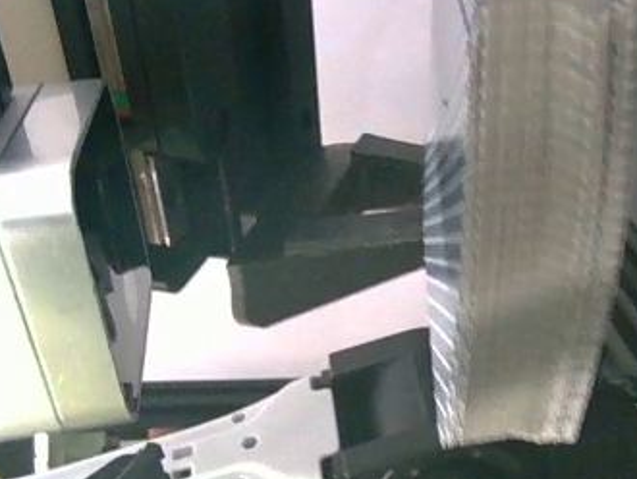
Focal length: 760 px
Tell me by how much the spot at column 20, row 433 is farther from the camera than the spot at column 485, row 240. That's about 2.7 centimeters.
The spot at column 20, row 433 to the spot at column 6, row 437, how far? They're about 0.2 centimeters apart.
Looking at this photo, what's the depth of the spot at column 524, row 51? Looks like 7.6 centimeters.
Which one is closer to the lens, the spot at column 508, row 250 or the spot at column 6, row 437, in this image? The spot at column 508, row 250 is closer.
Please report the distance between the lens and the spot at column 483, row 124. 7.9 centimeters, roughly.
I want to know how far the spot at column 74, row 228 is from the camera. 9.7 centimeters, roughly.
